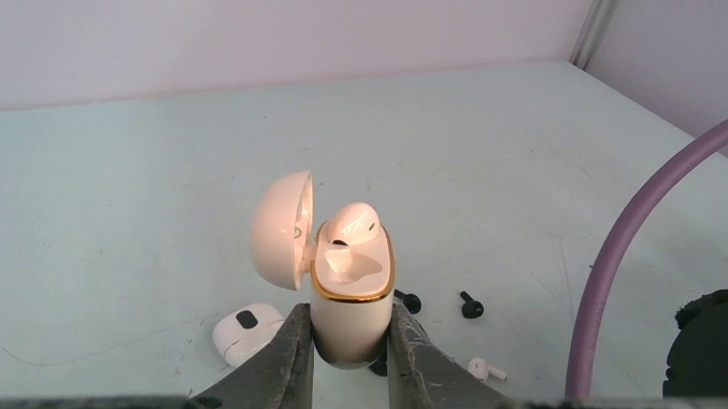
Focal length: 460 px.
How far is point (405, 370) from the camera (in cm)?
9.4
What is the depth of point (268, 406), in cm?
7.4
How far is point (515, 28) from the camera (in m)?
0.788
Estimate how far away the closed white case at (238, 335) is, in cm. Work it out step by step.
Actual size ≈ 5.3 cm
Endpoints: (218, 352), (275, 308)
Size in the image = √((275 - 218)² + (352 - 308)²) = 72 px
Distance = focal length × actual size / size in the image = 460 × 5.3 / 72 = 33.9 cm
